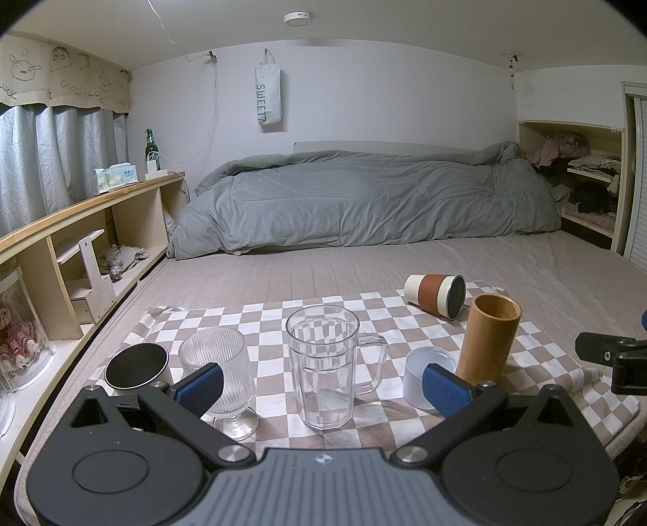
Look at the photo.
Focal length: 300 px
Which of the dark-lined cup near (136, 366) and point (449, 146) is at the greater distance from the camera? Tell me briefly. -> The farther one is point (449, 146).
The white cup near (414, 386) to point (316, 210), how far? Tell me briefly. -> About 895 millimeters apart.
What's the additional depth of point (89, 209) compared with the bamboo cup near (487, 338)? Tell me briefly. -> That's about 248 millimeters.
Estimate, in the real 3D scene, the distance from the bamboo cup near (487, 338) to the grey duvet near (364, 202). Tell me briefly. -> Straight line: 933 millimeters.
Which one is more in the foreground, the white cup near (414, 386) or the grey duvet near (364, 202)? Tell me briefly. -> I'd say the white cup.
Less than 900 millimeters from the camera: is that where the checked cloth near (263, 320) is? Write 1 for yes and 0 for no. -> 1
